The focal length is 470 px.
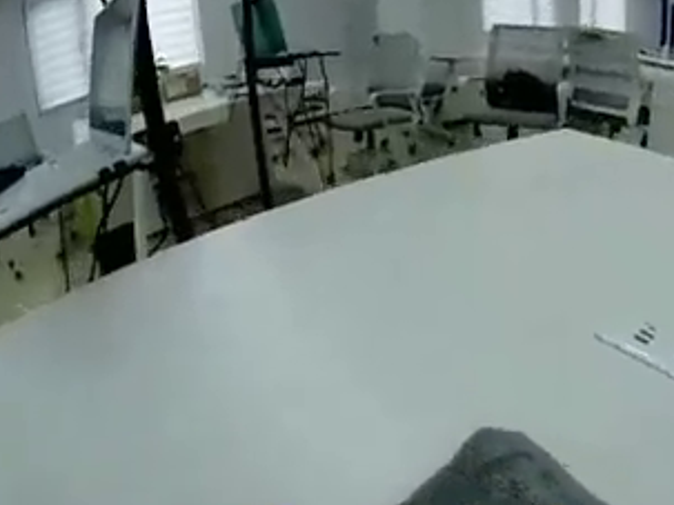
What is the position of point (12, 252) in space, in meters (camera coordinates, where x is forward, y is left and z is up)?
(3.299, 2.758, 0.098)

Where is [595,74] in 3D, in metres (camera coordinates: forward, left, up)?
(2.290, -1.425, 1.078)

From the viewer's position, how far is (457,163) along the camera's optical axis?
767mm

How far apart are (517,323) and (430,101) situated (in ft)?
10.820

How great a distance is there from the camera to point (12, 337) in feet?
1.542

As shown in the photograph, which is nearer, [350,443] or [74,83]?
[350,443]

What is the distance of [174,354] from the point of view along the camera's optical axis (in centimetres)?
39.6

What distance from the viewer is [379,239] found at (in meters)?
0.540

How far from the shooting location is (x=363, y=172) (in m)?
3.195

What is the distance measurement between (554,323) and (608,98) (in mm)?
2493

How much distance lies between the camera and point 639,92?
6.942 ft

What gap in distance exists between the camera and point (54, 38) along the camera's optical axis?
3.546m

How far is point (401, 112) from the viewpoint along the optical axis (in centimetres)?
302.4

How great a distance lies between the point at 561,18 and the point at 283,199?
482.3cm

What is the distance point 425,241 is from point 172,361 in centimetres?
29.7

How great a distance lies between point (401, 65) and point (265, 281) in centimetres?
312.5

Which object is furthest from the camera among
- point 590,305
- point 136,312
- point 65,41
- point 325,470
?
point 65,41

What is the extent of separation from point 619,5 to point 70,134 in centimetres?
739.5

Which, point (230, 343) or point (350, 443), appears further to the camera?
point (230, 343)

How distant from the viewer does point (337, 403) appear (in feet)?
1.039

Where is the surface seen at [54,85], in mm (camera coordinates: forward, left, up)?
(3715, 2721, 1642)

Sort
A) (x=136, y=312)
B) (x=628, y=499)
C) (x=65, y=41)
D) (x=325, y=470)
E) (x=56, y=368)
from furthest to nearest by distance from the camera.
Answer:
1. (x=65, y=41)
2. (x=136, y=312)
3. (x=56, y=368)
4. (x=325, y=470)
5. (x=628, y=499)

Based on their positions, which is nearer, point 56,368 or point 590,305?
point 590,305
